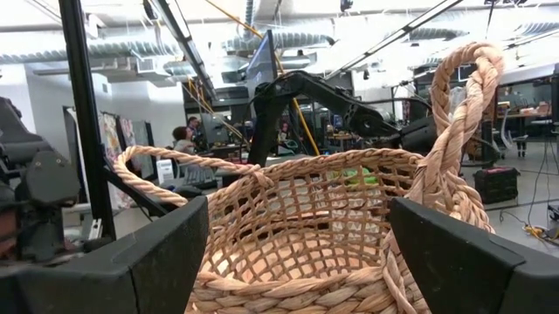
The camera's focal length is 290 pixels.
Measure how far the basket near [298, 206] is from the gripper's fingertips.
Answer:
Approximately 29.4 cm.
